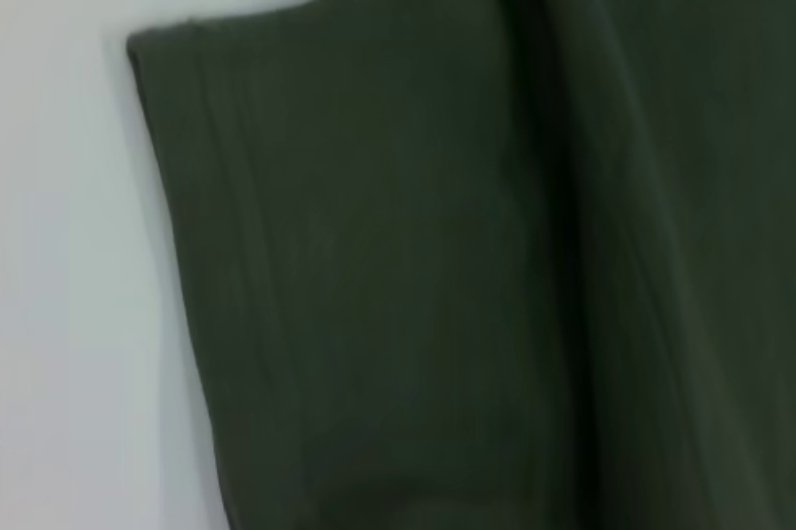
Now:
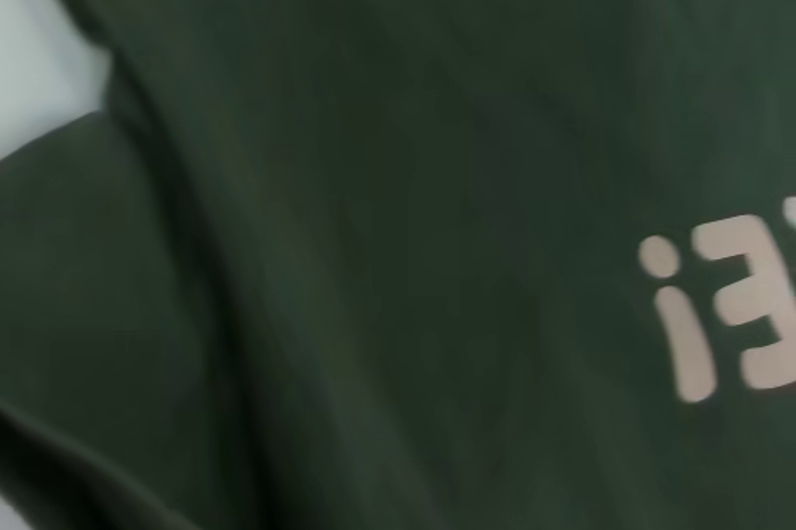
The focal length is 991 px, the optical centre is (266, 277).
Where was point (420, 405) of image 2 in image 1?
[743, 359]
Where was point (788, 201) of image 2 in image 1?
out of view
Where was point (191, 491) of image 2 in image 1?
[492, 398]
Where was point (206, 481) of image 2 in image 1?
[509, 391]
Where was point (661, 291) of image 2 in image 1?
out of view
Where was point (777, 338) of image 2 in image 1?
out of view
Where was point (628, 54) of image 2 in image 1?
out of view
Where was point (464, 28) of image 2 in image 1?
out of view
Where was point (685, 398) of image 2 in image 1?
out of view
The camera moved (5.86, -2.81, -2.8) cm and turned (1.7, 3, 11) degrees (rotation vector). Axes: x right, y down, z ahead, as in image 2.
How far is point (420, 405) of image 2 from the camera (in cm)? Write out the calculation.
In image 1: (743, 359)
Lens distortion: small
Corrected for the turn = (743, 359) rotated by (-1.7, -3, -11) degrees = (691, 301)
Parallax in x = 691 - 420 = 271 px
Pixels from centre = 691 - 266 = 425 px
Depth = (focal length * move right - pixels from centre * move ahead) / parallax = (991 * 5.86 - 425 * (-2.8)) / 271 = (5807.26 - (-1190)) / 271 = 6997.26 / 271 = 25.8 cm
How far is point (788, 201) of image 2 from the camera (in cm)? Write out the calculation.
In image 1: out of view, so can't triangulate
Depth ≈ 32.9 cm
